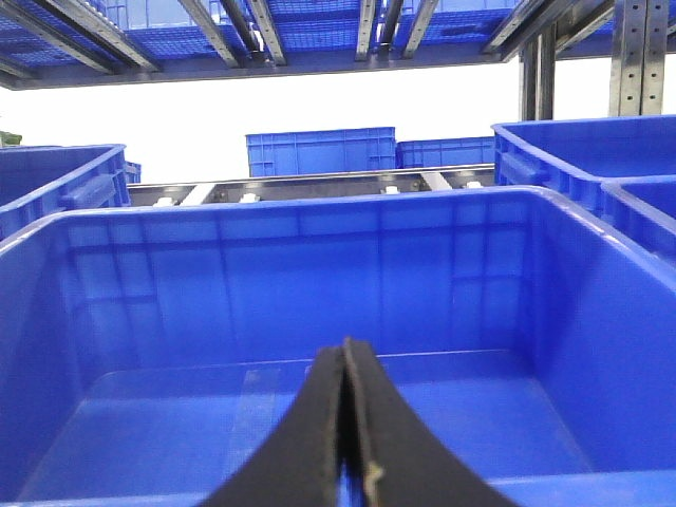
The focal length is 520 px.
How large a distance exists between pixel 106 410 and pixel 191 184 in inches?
27.62

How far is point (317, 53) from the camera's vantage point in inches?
72.41

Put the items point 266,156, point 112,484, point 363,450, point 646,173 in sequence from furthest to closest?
point 266,156, point 646,173, point 112,484, point 363,450

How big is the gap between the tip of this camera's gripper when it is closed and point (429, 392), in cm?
34.1

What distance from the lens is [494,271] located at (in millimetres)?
456

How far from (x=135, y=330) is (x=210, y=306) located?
0.237ft

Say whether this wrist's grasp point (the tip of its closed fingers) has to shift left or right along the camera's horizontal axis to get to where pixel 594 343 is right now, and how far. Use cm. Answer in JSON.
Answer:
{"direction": "right", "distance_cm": 16.8}

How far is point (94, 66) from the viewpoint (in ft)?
5.775

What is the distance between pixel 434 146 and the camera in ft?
5.503

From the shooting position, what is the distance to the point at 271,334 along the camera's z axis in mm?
473

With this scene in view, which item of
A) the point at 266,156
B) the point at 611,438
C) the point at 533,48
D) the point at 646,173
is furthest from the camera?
the point at 533,48

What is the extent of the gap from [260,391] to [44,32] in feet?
4.472

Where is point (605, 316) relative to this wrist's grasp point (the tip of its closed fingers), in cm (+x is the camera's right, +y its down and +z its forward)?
(16.8, 1.6, 21.6)

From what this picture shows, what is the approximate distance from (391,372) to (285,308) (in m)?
0.110

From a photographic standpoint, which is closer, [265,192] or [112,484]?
[112,484]

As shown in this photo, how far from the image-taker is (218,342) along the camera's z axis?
475 mm

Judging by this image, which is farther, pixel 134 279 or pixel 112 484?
pixel 134 279

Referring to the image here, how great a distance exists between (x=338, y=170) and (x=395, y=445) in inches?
53.04

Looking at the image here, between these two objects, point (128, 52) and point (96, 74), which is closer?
point (128, 52)

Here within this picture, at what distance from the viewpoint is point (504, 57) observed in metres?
1.809

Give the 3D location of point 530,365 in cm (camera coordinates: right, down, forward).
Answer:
(16.5, 10.8, 45.6)

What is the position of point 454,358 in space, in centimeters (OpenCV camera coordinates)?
(10.3, 10.7, 47.7)

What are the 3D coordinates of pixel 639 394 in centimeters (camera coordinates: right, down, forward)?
(17.1, 8.8, 30.1)

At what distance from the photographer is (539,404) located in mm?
418

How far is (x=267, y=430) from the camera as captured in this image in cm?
40.9

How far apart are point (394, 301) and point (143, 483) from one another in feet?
0.789

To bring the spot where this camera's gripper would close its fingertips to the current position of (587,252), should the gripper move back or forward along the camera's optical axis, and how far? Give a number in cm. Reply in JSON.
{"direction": "forward", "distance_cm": 23.7}
